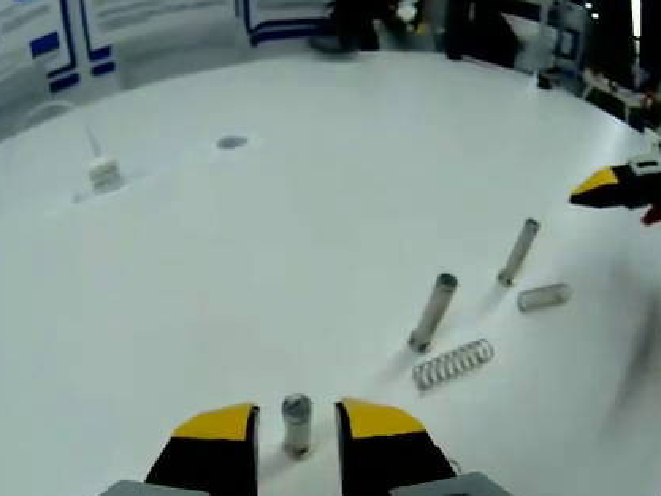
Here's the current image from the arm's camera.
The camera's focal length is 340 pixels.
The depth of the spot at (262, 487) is 13.3 centimetres.
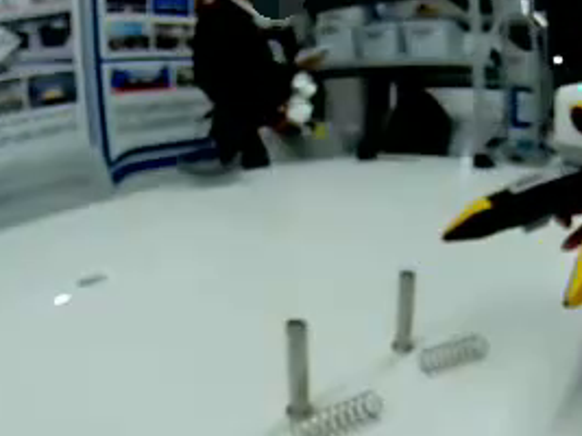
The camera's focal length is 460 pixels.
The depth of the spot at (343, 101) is 362.1 centimetres.
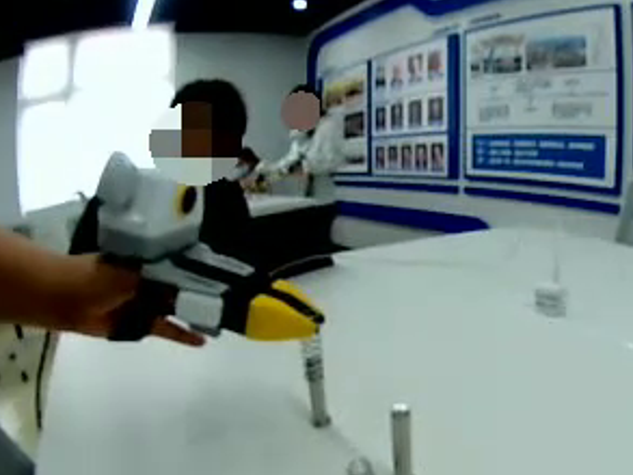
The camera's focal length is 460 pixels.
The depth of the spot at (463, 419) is 31.2 centimetres.
